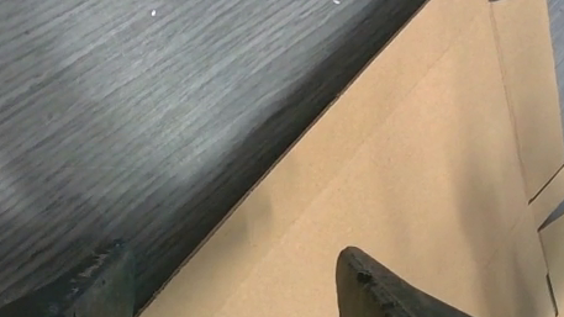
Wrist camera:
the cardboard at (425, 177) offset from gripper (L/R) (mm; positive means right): 81
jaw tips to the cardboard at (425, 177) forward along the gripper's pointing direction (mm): 67
